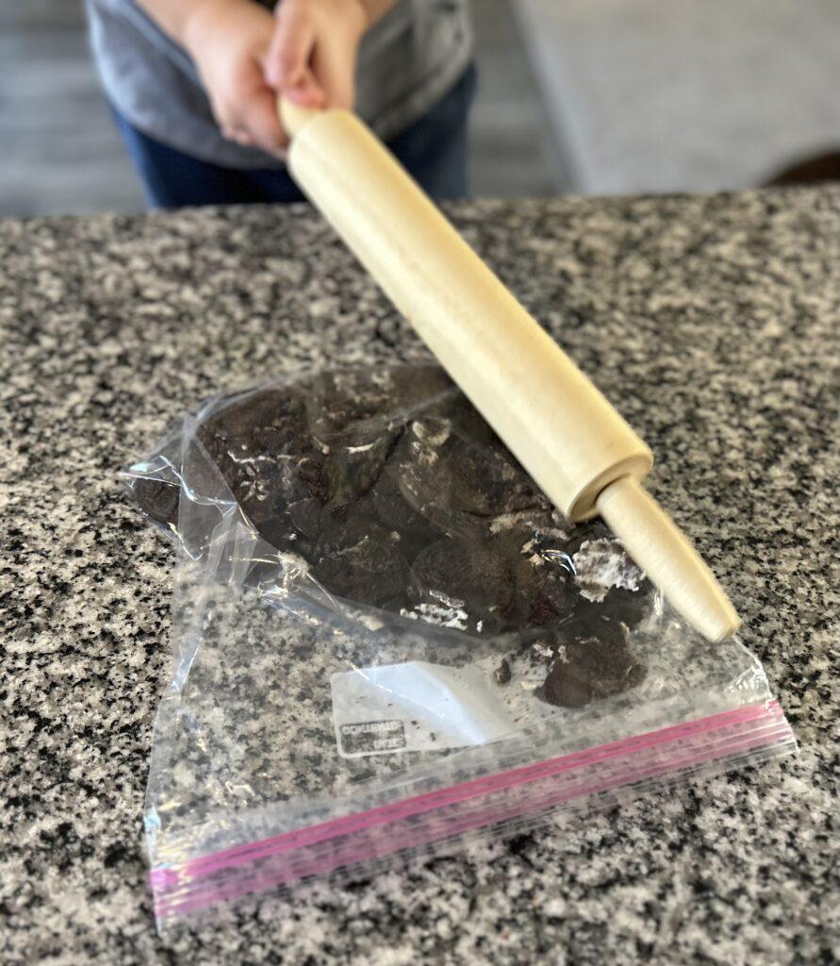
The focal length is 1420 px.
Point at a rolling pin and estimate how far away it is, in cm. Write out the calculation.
Pixel: (498, 354)
Opposite edges: (282, 98), (730, 632)
Size in the image = sqrt((730 - 282)^2 + (632 - 98)^2) = 697 px
True size: about 32.6 cm
Depth = focal length * true size / size in the image = 1420 * 32.6 / 697 = 66.4 cm
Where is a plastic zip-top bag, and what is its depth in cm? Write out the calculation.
Pixel: (402, 641)
Opposite edges: (174, 598), (783, 719)
Size in the image = sqrt((783 - 174)^2 + (719 - 598)^2) = 621 px
True size: about 26.4 cm
Depth = focal length * true size / size in the image = 1420 * 26.4 / 621 = 60.4 cm
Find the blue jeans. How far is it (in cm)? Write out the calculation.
Pixel: (276, 186)
Opposite edges: (143, 179), (465, 142)
Size in the image = sqrt((465 - 143)^2 + (179 - 142)^2) = 324 px
True size: about 22.7 cm
Depth = focal length * true size / size in the image = 1420 * 22.7 / 324 = 99.5 cm
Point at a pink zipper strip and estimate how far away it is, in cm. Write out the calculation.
Pixel: (458, 793)
Opposite edges: (155, 885), (782, 716)
Size in the image = sqrt((782 - 155)^2 + (885 - 716)^2) = 649 px
True size: about 26.0 cm
Depth = focal length * true size / size in the image = 1420 * 26.0 / 649 = 56.9 cm
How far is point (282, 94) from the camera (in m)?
0.800
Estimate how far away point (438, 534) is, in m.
0.631
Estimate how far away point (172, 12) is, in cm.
86.1
